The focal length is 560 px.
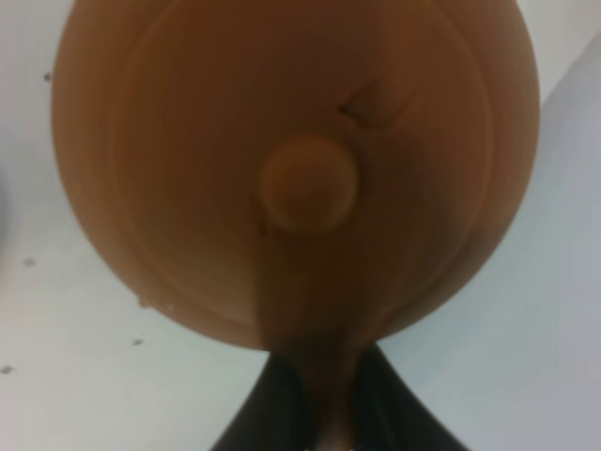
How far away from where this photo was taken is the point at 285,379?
3.99 inches

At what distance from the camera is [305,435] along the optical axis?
0.103 metres

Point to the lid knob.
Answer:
(309,183)

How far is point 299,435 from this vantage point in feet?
0.326

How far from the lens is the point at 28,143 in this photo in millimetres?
184

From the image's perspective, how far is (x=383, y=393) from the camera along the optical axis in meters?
0.094

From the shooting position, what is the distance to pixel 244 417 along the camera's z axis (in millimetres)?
90

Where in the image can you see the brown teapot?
(292, 113)

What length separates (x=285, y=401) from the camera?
0.307 ft

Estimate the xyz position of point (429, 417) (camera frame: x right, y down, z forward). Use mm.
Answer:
(20, 28, 86)

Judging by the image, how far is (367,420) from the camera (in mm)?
93
